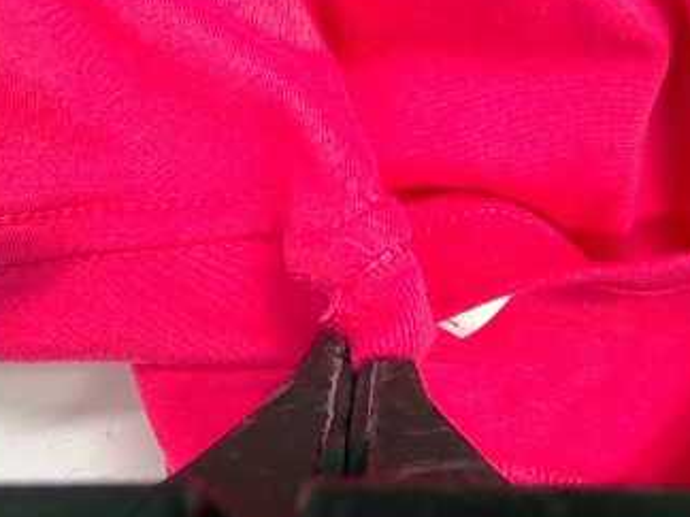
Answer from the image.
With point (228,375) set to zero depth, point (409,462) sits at -0.079 m.
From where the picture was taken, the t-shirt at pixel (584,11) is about 0.144 m away.
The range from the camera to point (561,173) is 0.164 m.
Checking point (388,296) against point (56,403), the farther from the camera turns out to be point (56,403).
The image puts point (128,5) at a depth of 0.136 m.
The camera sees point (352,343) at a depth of 0.133 m.
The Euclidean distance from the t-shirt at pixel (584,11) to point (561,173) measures 0.033 m.
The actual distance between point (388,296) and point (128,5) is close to 0.063 m.
